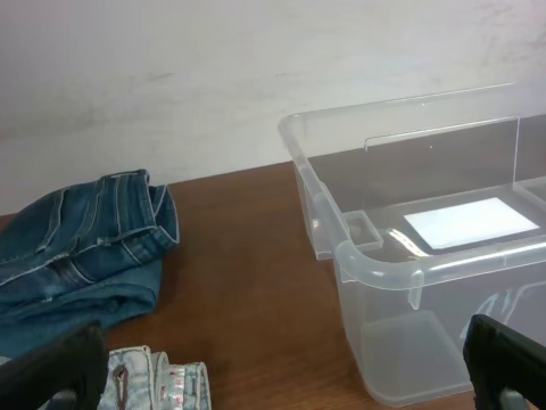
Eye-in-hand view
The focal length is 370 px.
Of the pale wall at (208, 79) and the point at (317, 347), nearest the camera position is the point at (317, 347).
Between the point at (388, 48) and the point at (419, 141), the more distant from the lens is the point at (388, 48).
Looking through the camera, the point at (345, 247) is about 19.0 centimeters away.
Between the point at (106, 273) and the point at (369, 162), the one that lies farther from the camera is the point at (369, 162).
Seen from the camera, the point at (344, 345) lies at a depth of 29.7 centimeters.
